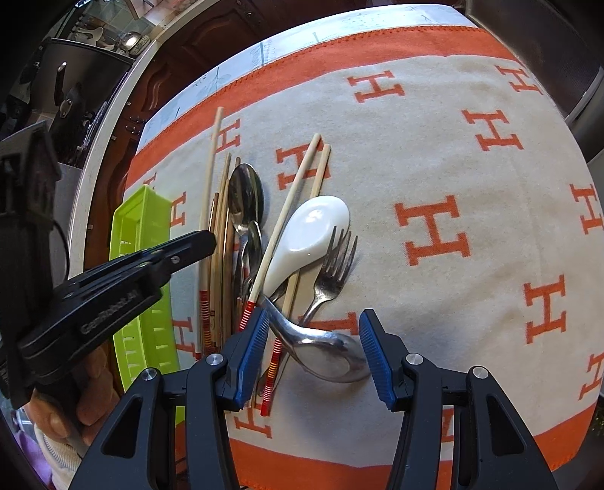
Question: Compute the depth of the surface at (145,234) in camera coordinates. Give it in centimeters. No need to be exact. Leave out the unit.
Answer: 21

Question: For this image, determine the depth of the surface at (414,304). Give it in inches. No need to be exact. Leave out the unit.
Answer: 6

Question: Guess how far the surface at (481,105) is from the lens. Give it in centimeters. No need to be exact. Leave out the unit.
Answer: 13

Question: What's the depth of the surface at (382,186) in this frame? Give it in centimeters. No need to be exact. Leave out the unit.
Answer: 16

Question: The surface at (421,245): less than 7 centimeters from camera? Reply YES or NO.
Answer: NO

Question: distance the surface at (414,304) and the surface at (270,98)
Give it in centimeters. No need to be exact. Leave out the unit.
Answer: 25

